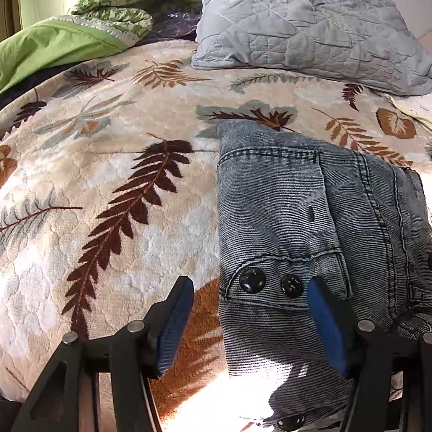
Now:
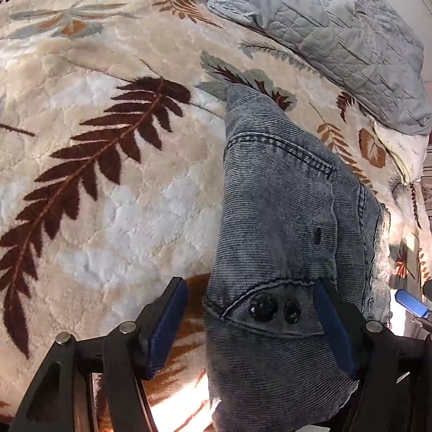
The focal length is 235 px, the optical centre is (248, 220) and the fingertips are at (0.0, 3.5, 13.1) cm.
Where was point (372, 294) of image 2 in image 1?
[408, 257]
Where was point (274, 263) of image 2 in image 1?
[259, 243]
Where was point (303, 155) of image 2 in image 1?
[279, 151]
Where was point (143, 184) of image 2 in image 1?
[166, 219]
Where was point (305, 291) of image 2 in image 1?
[308, 266]
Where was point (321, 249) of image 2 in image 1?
[317, 224]
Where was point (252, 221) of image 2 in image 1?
[234, 215]
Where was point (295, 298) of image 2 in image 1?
[295, 273]
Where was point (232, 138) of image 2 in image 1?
[218, 162]
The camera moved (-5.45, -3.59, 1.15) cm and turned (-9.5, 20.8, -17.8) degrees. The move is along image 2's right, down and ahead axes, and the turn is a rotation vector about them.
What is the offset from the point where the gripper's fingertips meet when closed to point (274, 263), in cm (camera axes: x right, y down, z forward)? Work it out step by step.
Match in image 1: (259, 243)
Lens distortion: small
With the camera's turn undone = (259, 243) rotated by (9.5, -20.8, 17.8) degrees = (171, 193)
Disparity in x = 171 − 274 = -103 px
Pixels from centre = 171 − 248 = -77 px
Depth = (focal length × move right − pixels from centre × move ahead) ÷ disparity = (235 × (-5.45) − (-77) × 1.15) ÷ (-103) = (-1280.75 − (-88.55)) ÷ (-103) = -1192.2 ÷ (-103) = 11.6 cm
Right of the camera = (x − centre x) × depth ÷ focal length = (274 − 248) × 11.6 ÷ 235 = 1.3 cm
Down from the camera = (y − centre y) × depth ÷ focal length = (263 − 220) × 11.6 ÷ 235 = 2.1 cm
From the fingertips = (right, down, depth) − fingertips = (1.3, 2.1, 11.6) − (0.0, 3.5, 13.1) = (1.3, -1.4, -1.5) cm
Would closing now pinch that exact spot? maybe
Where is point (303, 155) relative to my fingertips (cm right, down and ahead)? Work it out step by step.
Match in image 1: (279, 151)
Lens distortion: small
With the camera's turn undone = (279, 151) rotated by (9.5, -20.8, 17.8) degrees = (221, 106)
Disparity in x = 221 − 303 = -82 px
Pixels from centre = 221 − 248 = -27 px
Depth = (focal length × move right − pixels from centre × move ahead) ÷ disparity = (235 × (-5.45) − (-27) × 1.15) ÷ (-82) = (-1280.75 − (-31.05)) ÷ (-82) = -1249.7 ÷ (-82) = 15.2 cm
Right of the camera ≈ 3.7 cm
Down from the camera ≈ -4.5 cm
From the fingertips = (right, down, depth) − fingertips = (3.7, -4.5, 15.2) − (0.0, 3.5, 13.1) = (3.7, -8.0, 2.1) cm
Would closing now pinch that exact spot? no
